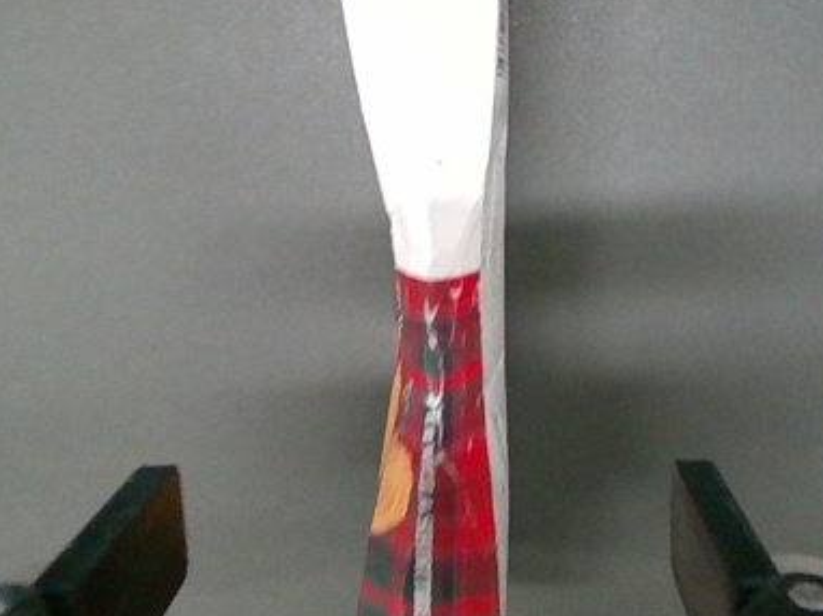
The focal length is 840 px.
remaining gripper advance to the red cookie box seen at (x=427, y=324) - 1.6 in
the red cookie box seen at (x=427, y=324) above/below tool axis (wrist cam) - Up by 0.7 in
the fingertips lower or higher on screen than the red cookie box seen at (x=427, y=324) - Lower
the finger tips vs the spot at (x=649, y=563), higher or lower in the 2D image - Higher
